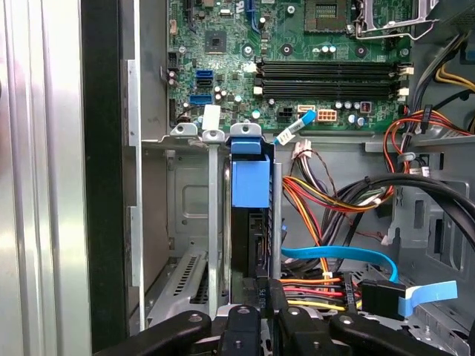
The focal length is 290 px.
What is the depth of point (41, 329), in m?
0.340
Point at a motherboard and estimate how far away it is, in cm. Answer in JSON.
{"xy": [271, 61], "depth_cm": 29.1}
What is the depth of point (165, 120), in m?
0.304
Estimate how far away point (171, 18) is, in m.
0.294
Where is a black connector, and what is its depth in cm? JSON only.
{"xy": [381, 294], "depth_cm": 12.0}
